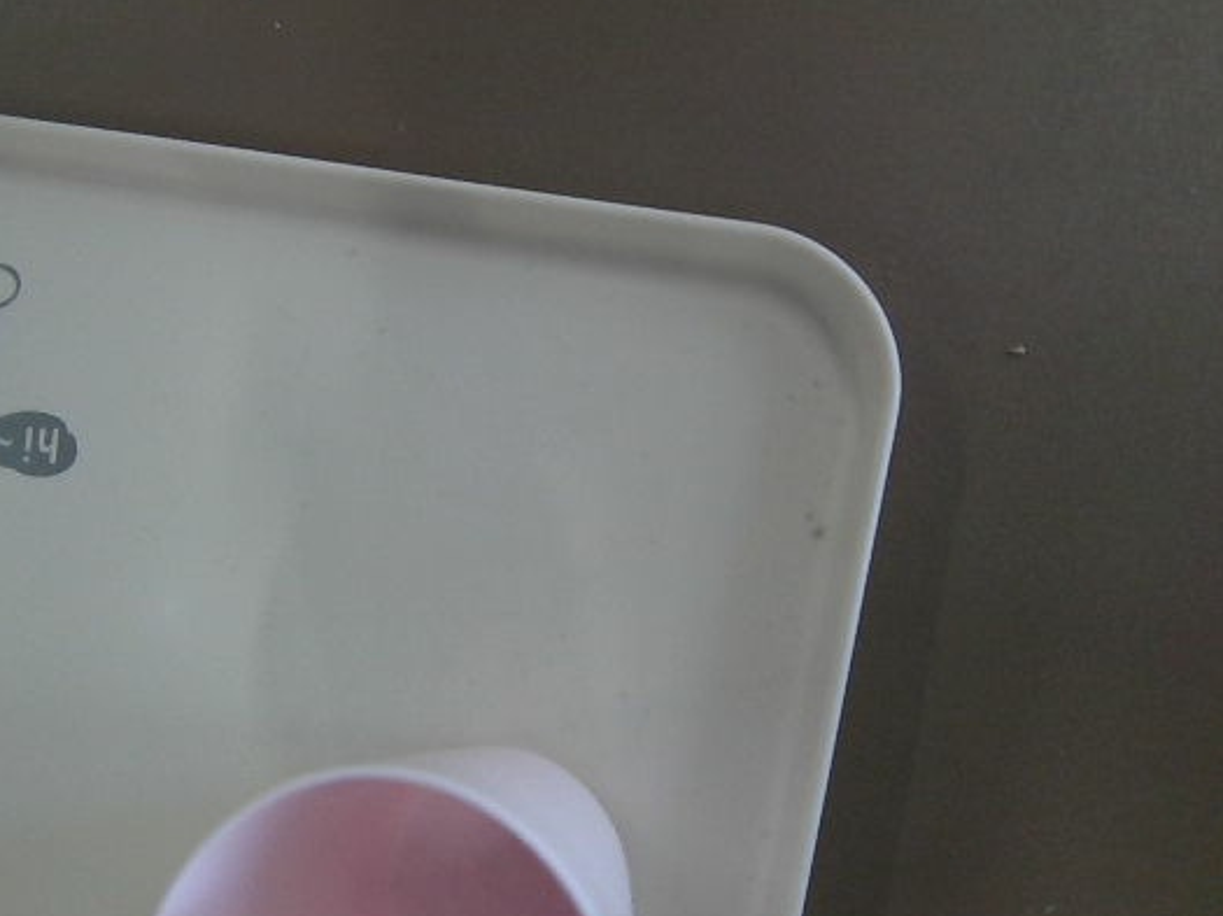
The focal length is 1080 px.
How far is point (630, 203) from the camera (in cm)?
24.8
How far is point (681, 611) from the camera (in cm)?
23.2
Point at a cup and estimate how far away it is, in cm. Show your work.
Pixel: (387, 896)
Endpoints: (185, 869), (625, 869)
Apparent size = 625 - 185 = 440 px
Physical size ≈ 8.9 cm
Distance from the camera = focal length * physical size / apparent size = 1080 * 8.9 / 440 = 21.8 cm
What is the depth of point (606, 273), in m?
0.24
